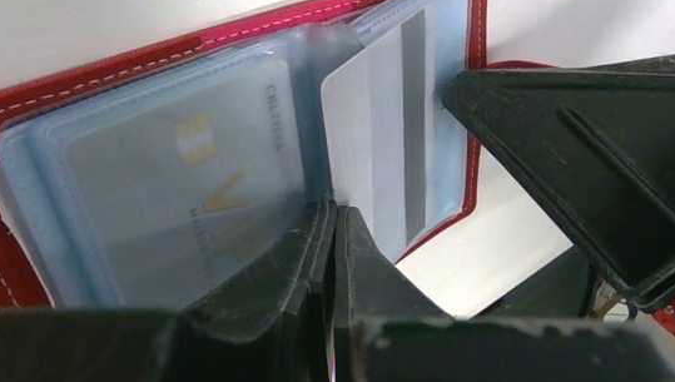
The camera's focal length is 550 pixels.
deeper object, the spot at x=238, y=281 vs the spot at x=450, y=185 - the spot at x=450, y=185
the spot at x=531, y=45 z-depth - 20.9 centimetres
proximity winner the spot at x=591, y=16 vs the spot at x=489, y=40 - the spot at x=489, y=40
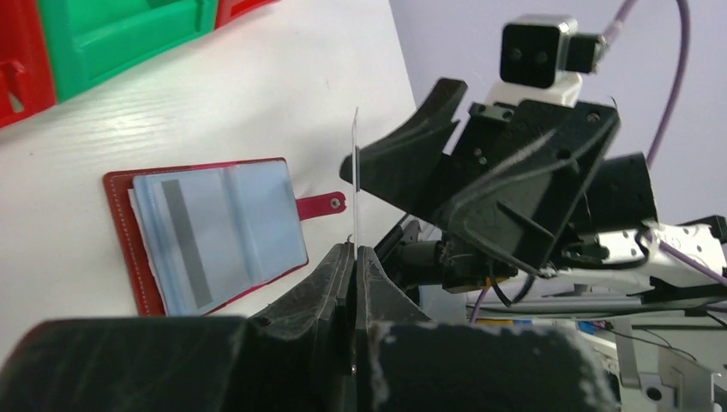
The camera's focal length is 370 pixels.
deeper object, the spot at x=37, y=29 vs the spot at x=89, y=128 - the spot at x=89, y=128
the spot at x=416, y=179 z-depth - 24.8 centimetres
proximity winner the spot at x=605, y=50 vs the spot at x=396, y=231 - the spot at x=605, y=50
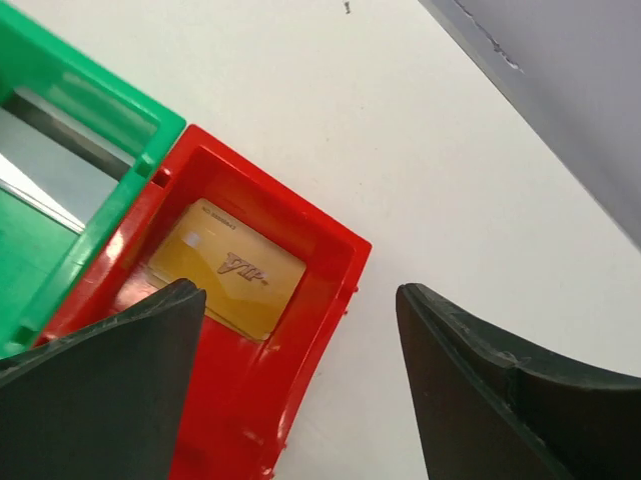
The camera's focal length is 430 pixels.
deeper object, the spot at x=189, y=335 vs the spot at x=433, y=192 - the spot at x=433, y=192
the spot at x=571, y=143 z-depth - 44.1 centimetres
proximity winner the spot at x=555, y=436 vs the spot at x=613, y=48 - the spot at x=555, y=436
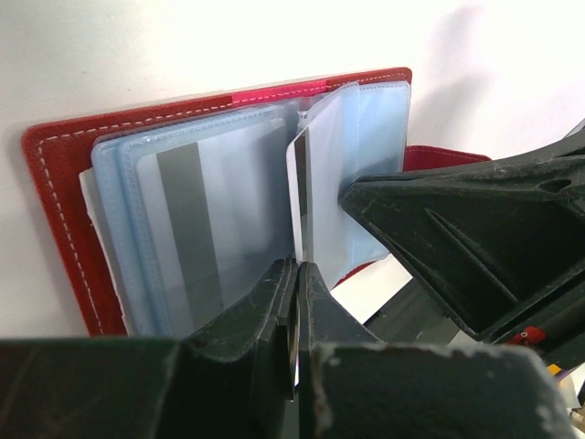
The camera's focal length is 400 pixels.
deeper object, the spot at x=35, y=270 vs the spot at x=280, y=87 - the spot at x=280, y=87
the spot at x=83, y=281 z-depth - 11.2 centimetres
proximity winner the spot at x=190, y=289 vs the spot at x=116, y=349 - the spot at x=116, y=349
